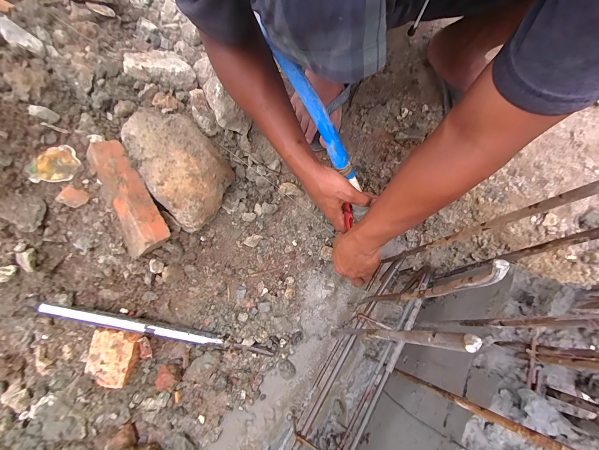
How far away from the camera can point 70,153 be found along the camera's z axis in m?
0.44

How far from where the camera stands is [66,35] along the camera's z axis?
0.48 meters

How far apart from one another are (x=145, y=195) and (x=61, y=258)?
7.16 inches

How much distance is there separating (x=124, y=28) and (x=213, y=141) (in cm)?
33.8

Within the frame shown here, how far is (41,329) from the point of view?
499 mm

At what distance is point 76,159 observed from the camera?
448mm

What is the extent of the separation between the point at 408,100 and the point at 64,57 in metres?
0.64

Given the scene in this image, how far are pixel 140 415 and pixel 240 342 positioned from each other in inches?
8.87

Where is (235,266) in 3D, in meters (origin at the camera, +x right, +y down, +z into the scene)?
(-0.130, 0.084, 0.560)

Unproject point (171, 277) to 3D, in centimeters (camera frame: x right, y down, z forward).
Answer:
(-23.9, 9.8, 51.1)

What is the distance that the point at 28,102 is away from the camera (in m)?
0.42

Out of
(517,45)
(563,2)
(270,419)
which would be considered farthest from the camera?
(270,419)

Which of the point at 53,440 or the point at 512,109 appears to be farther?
the point at 53,440

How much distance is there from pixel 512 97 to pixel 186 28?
0.66 m

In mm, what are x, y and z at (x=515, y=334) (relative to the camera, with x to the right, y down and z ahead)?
(251, 127, 319)

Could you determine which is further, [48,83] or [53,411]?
[53,411]

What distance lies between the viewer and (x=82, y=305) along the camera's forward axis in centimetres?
49.6

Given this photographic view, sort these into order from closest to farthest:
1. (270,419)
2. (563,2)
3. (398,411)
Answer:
(563,2), (398,411), (270,419)

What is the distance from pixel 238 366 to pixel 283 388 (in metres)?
0.10

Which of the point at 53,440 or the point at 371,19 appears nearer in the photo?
the point at 371,19

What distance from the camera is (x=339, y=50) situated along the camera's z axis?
22.0 centimetres

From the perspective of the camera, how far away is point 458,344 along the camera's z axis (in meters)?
0.13

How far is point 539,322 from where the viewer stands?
8.55 inches
